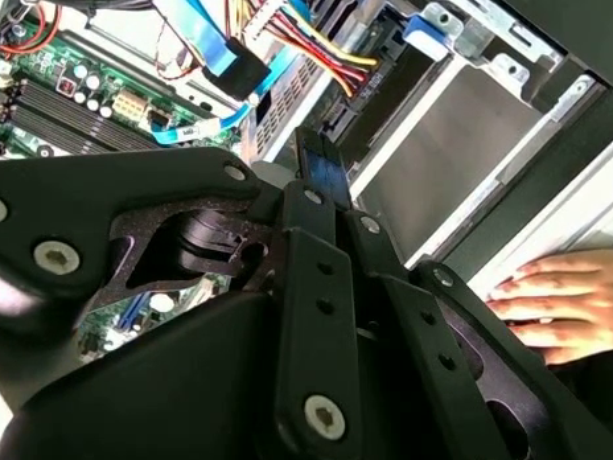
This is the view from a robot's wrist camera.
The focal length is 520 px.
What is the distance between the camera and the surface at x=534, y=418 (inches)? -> That's 3.9 inches.
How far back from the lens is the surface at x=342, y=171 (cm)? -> Depth: 15.3 centimeters.
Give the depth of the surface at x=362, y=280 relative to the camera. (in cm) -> Its depth is about 11.1 centimeters.
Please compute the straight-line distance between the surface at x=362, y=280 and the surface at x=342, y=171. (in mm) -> Straight line: 50 millimeters.
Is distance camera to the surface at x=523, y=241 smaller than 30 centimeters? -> No.
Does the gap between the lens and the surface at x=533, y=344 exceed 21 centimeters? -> Yes.
